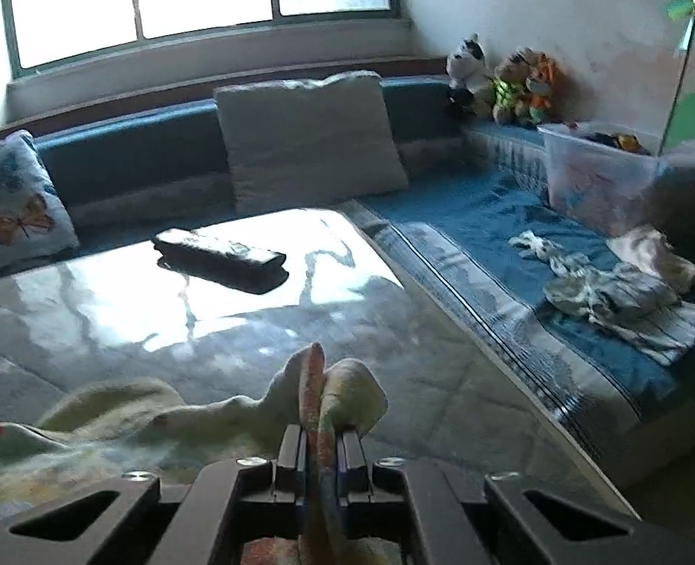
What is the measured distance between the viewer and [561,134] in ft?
4.203

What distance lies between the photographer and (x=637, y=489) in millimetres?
876

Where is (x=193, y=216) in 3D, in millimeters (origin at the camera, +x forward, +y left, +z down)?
(1739, 530, -232)

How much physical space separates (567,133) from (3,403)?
1.424m

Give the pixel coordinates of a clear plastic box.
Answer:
(593, 177)

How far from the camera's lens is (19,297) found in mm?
450

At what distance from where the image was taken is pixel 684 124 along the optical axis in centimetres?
96.1

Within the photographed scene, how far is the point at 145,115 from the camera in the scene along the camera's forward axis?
1.819 m

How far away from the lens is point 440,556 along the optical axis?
0.205ft

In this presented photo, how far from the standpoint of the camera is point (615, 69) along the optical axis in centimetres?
133.3

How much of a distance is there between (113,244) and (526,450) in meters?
1.574

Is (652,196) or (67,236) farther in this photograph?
(67,236)

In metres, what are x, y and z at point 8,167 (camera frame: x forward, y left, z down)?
(1.446, 1.125, -0.404)

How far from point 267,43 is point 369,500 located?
2629 mm

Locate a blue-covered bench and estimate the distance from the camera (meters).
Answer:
(467,220), 1.439 meters

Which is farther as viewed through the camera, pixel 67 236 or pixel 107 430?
pixel 67 236

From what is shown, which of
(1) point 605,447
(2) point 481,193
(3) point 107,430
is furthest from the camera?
(2) point 481,193

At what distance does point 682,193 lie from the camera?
106.7 cm

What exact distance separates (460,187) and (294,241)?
1316 mm

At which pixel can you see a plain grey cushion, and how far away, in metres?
(312, 142), 1.754 metres
